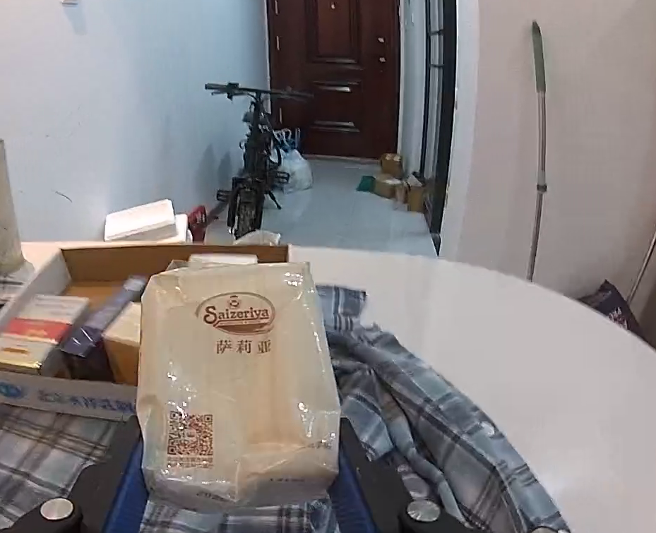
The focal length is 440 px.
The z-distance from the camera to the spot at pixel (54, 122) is 41.3 in.
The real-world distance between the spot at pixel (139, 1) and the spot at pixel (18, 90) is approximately 32.4 in.
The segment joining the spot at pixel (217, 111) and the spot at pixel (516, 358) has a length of 99.8 in.
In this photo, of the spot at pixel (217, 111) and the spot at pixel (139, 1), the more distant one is the spot at pixel (217, 111).
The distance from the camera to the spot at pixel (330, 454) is 4.0 in.
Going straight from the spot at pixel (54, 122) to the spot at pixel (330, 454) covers 52.1 in.
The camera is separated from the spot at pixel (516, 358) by 14.1 in.
